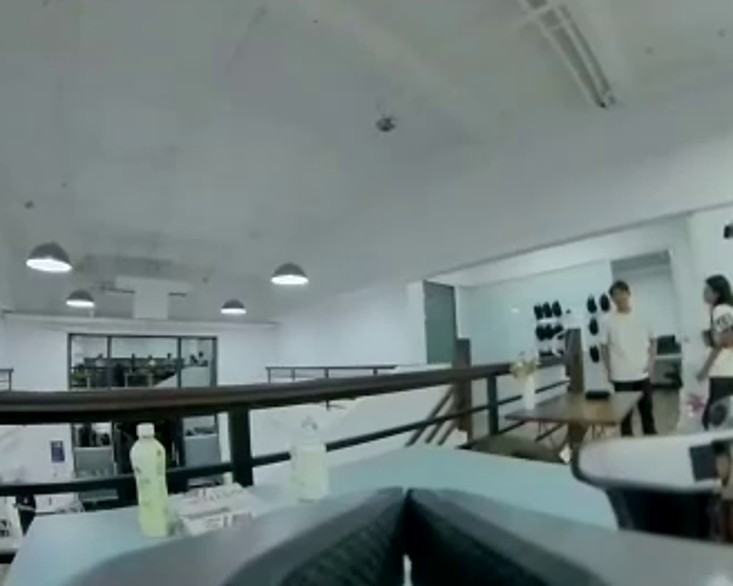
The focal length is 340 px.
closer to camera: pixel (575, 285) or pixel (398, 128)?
Pixel (398, 128).
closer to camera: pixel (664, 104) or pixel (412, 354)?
Pixel (664, 104).
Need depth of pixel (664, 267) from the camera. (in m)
Around 4.54 m.
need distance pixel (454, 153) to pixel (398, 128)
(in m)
Around 1.07 m.
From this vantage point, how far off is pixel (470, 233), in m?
Around 4.62 m.
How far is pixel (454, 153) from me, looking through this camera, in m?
Around 4.85 m.
